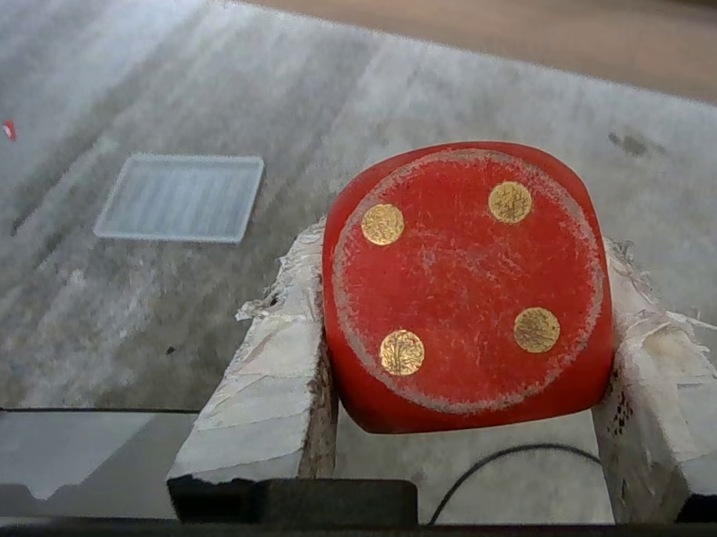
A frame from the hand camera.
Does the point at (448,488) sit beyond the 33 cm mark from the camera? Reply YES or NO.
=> YES
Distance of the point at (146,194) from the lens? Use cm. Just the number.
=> 97.3
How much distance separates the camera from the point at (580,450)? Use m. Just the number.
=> 0.641
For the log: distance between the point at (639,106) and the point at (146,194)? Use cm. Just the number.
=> 95.3
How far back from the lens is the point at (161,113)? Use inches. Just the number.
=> 42.6
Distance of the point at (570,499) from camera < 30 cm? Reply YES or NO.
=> NO
